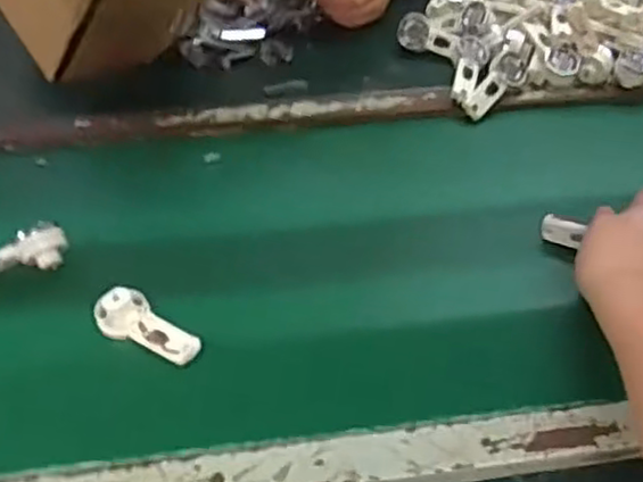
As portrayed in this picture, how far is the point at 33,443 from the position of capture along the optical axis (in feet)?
2.513

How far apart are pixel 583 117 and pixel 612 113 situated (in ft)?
0.113

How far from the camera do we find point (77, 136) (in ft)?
2.805

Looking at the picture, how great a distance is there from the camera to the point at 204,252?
0.819m

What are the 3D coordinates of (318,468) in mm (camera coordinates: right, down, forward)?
(-2, 159, 533)

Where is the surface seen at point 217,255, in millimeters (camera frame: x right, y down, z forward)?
(-101, 16, 819)

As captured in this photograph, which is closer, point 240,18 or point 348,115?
point 348,115

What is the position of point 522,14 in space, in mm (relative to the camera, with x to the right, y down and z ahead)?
(226, -254, 853)

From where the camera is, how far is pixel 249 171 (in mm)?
824

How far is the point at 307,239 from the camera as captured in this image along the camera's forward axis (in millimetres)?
809

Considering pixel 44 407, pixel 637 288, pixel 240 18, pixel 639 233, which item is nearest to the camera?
pixel 637 288

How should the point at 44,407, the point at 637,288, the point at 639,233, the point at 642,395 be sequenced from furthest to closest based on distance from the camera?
the point at 44,407 > the point at 639,233 > the point at 637,288 > the point at 642,395

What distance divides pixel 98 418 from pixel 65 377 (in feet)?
0.164

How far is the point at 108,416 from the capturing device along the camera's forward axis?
79.1 centimetres

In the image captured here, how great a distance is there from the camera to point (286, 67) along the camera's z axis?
36.31 inches

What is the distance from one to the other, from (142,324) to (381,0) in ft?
1.701

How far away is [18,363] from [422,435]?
0.421 m

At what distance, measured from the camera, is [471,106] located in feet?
2.685

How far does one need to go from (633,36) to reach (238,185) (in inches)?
18.40

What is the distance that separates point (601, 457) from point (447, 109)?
1.461ft

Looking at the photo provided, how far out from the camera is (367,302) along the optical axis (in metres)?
0.783

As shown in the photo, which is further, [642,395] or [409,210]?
[409,210]
